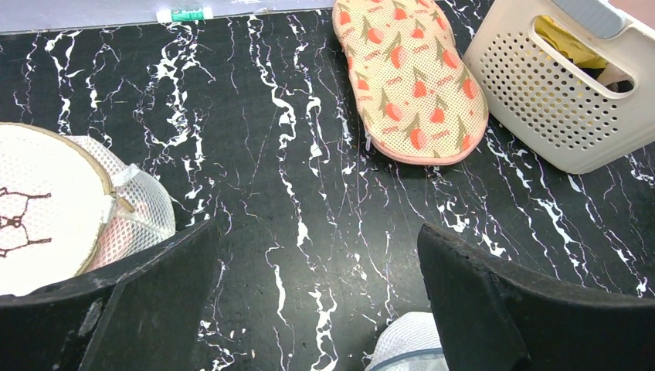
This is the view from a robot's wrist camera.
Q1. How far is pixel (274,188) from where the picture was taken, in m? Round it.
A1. 0.40m

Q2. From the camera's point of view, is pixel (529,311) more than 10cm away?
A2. no

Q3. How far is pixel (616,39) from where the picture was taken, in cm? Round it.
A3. 30cm

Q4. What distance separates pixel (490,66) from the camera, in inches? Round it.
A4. 17in

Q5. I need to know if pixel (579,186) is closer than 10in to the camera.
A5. no

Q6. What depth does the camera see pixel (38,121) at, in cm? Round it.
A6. 41cm

